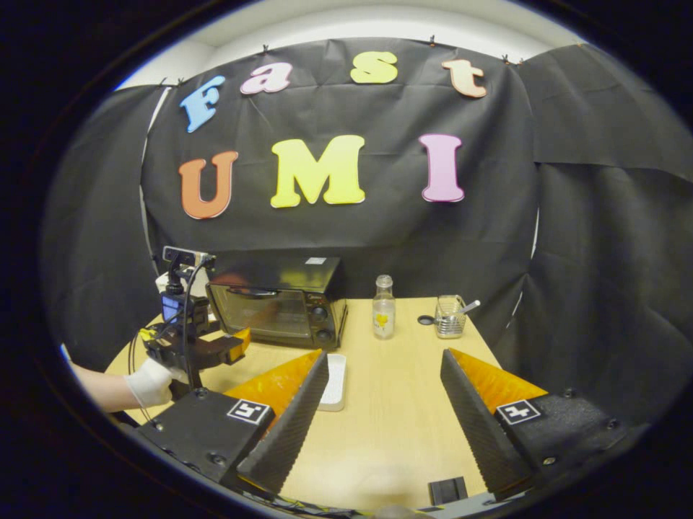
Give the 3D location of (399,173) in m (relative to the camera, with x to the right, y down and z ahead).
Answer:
(0.172, -0.337, 0.728)

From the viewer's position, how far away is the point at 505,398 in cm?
6.6

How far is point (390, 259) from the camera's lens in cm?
82.2

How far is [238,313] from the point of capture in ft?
1.75

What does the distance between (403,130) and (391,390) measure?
0.86 metres

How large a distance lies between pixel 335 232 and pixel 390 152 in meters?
0.38

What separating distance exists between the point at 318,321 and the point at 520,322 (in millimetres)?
896

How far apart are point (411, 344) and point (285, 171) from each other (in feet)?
2.49

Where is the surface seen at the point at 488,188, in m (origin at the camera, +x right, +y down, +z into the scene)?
(0.507, -0.304, 0.695)

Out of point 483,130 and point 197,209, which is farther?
point 197,209

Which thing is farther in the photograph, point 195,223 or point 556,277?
point 195,223

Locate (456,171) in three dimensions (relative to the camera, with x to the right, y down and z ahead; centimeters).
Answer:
(37.2, -35.8, 69.0)

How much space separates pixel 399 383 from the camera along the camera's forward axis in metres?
0.40

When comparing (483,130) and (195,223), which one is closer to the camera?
(483,130)

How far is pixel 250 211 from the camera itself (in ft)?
2.61

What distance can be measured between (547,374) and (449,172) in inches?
39.08

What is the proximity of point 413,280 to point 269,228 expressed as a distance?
0.58m

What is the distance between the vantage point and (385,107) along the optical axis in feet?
2.15

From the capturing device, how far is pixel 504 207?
0.71m

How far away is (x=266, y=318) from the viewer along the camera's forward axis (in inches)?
20.64

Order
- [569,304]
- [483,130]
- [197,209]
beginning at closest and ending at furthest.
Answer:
[569,304] → [483,130] → [197,209]

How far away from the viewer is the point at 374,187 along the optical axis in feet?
2.48

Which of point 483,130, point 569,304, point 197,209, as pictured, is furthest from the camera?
point 197,209
